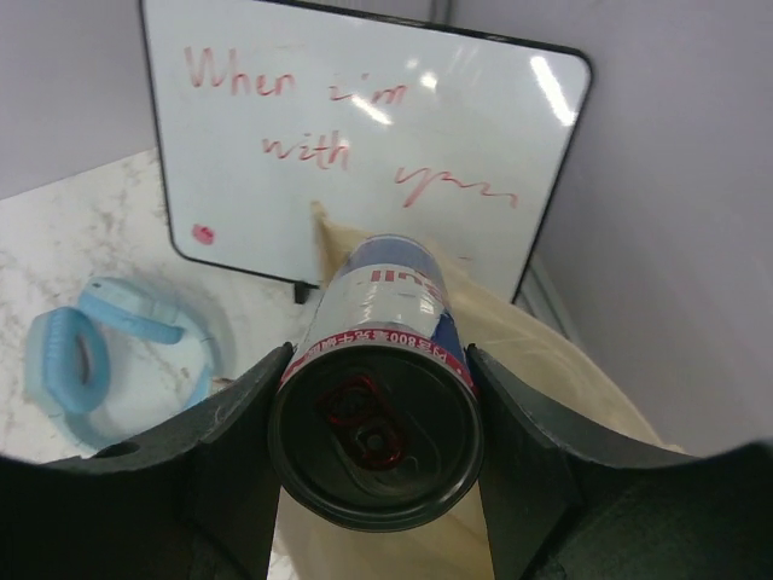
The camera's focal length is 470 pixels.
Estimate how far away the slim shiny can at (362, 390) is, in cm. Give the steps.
True size ≈ 4.9 cm
Opposite edges: (271, 418), (465, 360)
Size in pixels = √((465 - 271)² + (418 - 360)²) = 202 px
Depth = focal length × true size / size in pixels = 470 × 4.9 / 202 = 11.4 cm
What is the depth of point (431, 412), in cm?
11.1
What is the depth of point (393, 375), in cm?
10.9
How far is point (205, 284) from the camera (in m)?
0.600
